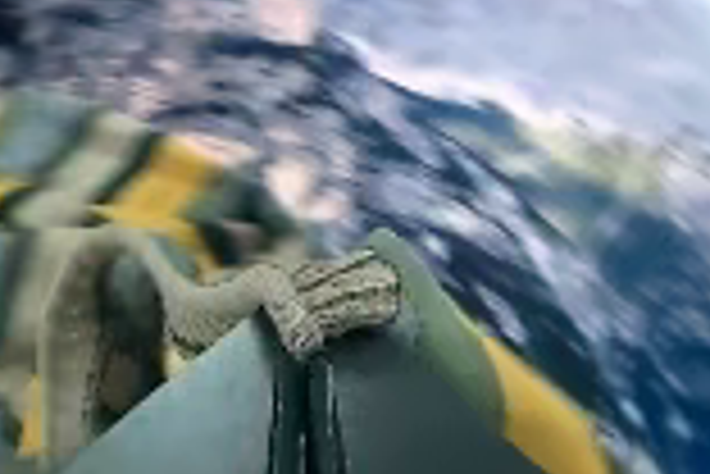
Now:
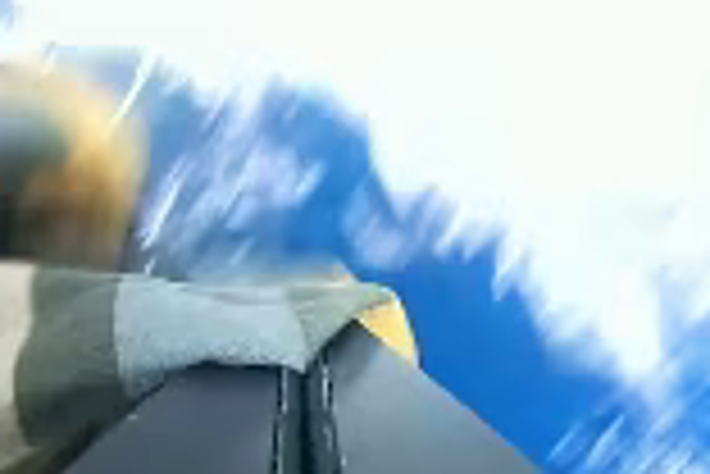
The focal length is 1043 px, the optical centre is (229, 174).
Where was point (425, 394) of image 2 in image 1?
on the gripper
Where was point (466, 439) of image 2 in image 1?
on the gripper
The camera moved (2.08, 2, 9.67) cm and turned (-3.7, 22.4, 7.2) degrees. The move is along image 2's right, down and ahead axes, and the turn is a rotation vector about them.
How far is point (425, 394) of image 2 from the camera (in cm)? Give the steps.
Match in image 1: it moves with the camera, so can't triangulate
Depth by eye ≈ 12.7 cm
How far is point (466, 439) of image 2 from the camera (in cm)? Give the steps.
Match in image 1: it moves with the camera, so can't triangulate
Depth by eye ≈ 11.5 cm
